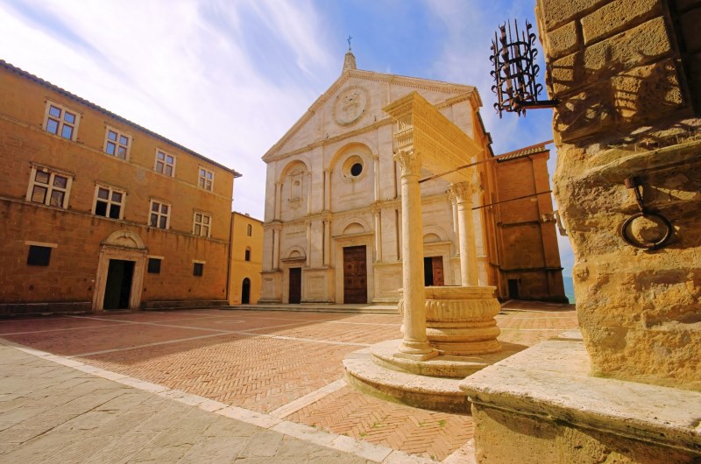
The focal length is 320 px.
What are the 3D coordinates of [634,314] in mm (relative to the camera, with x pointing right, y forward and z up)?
(1862, 2074, -542)

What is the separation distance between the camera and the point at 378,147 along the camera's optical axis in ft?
66.3

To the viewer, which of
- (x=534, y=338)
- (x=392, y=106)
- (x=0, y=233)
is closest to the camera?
(x=392, y=106)

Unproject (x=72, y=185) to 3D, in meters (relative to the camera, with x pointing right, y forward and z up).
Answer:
(-15.26, 17.38, 2.57)

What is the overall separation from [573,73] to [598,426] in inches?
98.1

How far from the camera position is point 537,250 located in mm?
22609

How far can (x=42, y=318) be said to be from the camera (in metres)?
14.1

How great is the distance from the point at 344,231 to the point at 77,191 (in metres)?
15.3

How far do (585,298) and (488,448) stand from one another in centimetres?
124

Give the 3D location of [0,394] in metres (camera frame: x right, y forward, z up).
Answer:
(-4.50, 4.07, -2.09)

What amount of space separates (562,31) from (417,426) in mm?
3895

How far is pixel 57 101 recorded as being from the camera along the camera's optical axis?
56.5 feet

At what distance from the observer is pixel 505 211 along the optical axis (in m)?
24.3

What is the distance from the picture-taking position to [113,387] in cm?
439

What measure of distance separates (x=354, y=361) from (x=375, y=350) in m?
0.40

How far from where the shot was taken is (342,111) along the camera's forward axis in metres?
22.9

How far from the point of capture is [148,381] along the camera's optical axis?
15.4ft

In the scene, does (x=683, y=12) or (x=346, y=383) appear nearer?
(x=683, y=12)

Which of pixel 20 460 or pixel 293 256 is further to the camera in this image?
pixel 293 256

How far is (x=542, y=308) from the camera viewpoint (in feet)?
52.6

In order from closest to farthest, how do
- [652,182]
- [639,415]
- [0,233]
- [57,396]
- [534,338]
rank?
[639,415] → [652,182] → [57,396] → [534,338] → [0,233]

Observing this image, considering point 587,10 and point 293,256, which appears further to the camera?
point 293,256

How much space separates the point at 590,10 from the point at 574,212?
1.65m
